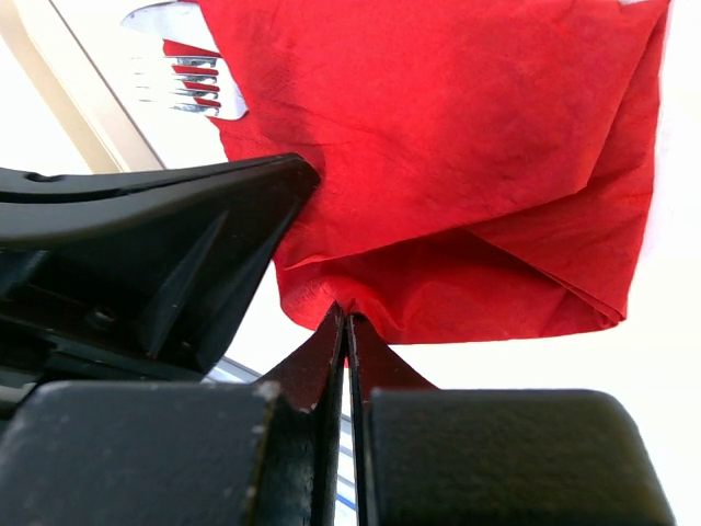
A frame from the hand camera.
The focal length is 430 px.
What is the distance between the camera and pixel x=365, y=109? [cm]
Maybe 14.1 cm.
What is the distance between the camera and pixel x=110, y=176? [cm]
Maybe 12.8 cm.
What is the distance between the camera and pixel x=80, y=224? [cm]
Maybe 10.5 cm.
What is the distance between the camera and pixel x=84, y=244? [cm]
Maybe 11.0 cm.
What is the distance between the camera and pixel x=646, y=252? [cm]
Maybe 12.1 cm.
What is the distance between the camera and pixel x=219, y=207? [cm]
Maybe 13.2 cm.
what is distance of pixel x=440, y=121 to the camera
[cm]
About 12.4 cm.
